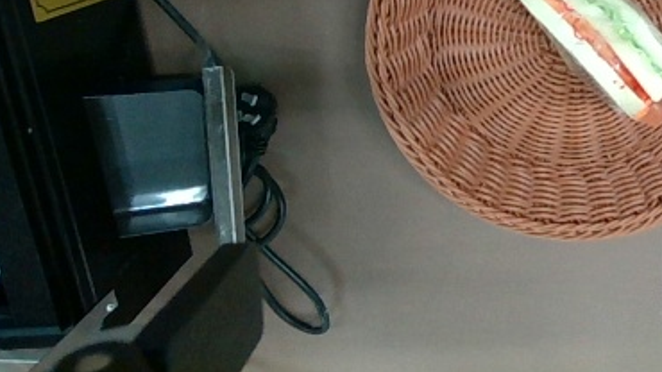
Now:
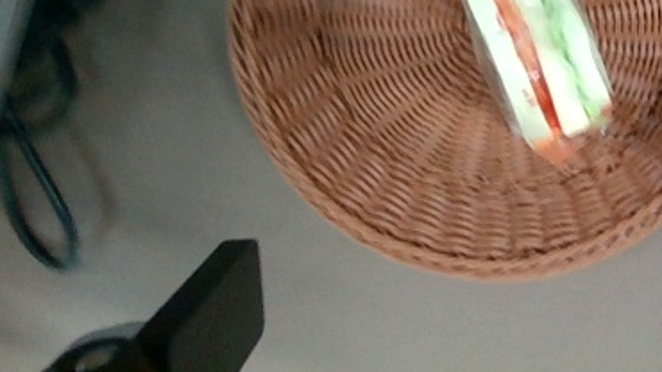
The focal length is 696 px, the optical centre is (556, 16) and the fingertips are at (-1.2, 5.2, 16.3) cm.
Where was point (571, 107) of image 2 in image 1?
[653, 80]
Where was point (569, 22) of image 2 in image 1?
[628, 17]
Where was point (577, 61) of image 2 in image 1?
[644, 45]
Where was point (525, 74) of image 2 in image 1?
[609, 68]
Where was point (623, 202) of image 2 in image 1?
out of view
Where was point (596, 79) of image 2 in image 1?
out of view
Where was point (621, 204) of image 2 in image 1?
out of view
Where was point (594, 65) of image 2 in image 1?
[658, 43]
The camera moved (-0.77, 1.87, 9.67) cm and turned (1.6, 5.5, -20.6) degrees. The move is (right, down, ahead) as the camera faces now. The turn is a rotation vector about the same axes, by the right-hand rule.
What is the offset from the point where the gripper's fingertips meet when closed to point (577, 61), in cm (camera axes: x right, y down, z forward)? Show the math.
In image 1: (644, 45)
Lens distortion: small
With the camera's turn undone = (644, 45) rotated by (-1.6, -5.5, 20.6) degrees = (559, 81)
Disparity in y = 81 - 61 = 20 px
Pixels from centre = 81 - 16 = 65 px
Depth = (focal length * move down - pixels from centre * move ahead) / disparity = (696 * 1.87 - 65 * 9.67) / 20 = (1301.52 - 628.55) / 20 = 672.97 / 20 = 33.6 cm
Right of the camera = (x - centre x) * depth / focal length = (577 - 556) * 33.6 / 696 = 1.0 cm
Down from the camera = (y - centre y) * depth / focal length = (61 - 16) * 33.6 / 696 = 2.2 cm
Offset = (right, down, depth) - fingertips = (1.0, 2.2, 33.6) - (-1.2, 5.2, 16.3) = (2.2, -3.0, 17.3) cm
Would the fingertips close on that exact spot? no
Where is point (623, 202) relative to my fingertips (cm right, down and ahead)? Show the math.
In image 1: out of view, so can't triangulate
Depth ≈ 41.7 cm
Right of the camera = (x - centre x) * depth / focal length = (623 - 556) * 41.7 / 696 = 4.0 cm
Down from the camera = (y - centre y) * depth / focal length = (202 - 16) * 41.7 / 696 = 11.1 cm
Offset = (right, down, depth) - fingertips = (4.0, 11.1, 41.7) - (-1.2, 5.2, 16.3) = (5.2, 5.9, 25.4) cm
Would the fingertips close on that exact spot? no
